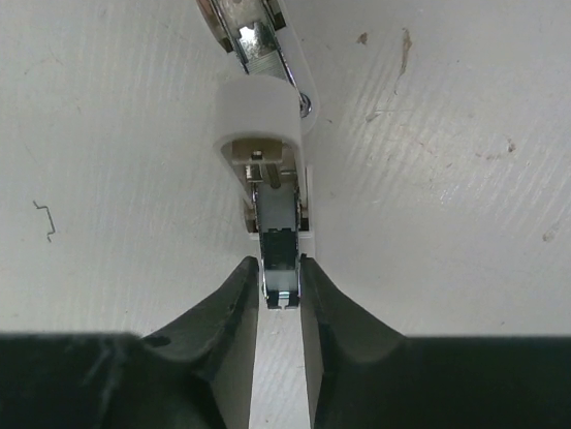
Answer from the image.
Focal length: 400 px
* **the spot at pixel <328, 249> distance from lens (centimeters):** 17.6
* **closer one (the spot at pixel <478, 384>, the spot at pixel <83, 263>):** spot at pixel <478, 384>
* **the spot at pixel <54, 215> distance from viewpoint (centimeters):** 17.8
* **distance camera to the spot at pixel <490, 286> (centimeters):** 17.7
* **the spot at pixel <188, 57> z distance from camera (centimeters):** 15.4
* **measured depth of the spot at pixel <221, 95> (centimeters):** 9.9
